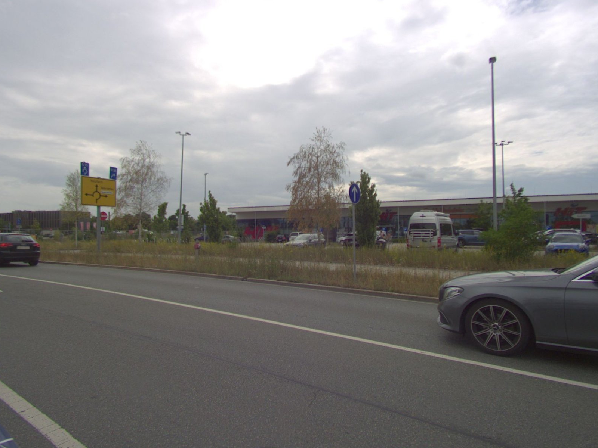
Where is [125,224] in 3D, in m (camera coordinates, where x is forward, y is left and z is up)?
(28.11, 13.52, 0.00)

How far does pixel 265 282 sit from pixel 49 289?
5.61 meters

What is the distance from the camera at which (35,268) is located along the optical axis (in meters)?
15.1

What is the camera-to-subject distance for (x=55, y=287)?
31.1ft

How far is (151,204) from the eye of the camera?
26.6 meters

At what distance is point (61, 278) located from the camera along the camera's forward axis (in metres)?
11.3

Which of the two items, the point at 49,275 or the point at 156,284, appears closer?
the point at 156,284

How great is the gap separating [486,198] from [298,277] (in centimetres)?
5274

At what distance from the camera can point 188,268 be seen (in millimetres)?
12965

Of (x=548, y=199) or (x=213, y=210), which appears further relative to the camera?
(x=548, y=199)

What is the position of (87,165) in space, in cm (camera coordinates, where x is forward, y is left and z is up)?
(1750, 1034, 277)

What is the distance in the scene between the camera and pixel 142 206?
28.4 metres

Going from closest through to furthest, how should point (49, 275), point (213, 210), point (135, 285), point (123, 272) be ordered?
point (135, 285), point (49, 275), point (123, 272), point (213, 210)

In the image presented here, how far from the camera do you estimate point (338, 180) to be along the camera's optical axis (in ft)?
62.5

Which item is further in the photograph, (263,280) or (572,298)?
(263,280)

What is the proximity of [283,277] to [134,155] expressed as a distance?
21152mm

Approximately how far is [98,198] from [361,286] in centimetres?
1468

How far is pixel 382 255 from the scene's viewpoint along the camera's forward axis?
16.3 m

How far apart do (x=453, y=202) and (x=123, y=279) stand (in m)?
54.4

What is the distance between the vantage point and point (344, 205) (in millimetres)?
19191

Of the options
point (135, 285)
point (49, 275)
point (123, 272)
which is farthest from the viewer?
point (123, 272)

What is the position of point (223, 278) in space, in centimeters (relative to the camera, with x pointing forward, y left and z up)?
(1160, 238, -168)

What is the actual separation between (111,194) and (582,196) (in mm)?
57580
